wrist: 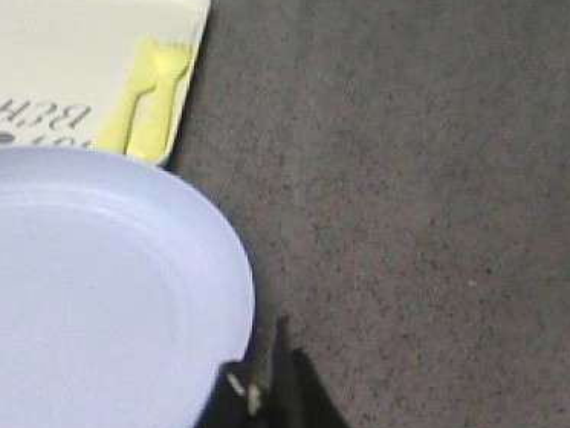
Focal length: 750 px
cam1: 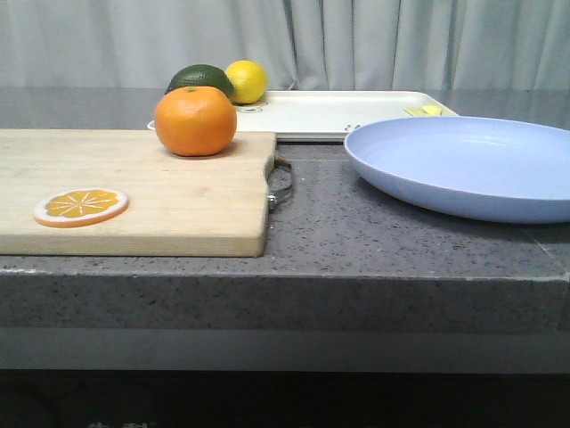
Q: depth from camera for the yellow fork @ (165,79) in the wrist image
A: It's roughly 20 inches from the lens.
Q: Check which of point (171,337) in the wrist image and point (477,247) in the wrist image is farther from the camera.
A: Point (477,247) in the wrist image is further.
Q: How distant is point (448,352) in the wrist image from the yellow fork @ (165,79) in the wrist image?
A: approx 11 inches
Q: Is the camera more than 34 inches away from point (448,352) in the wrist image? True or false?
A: false
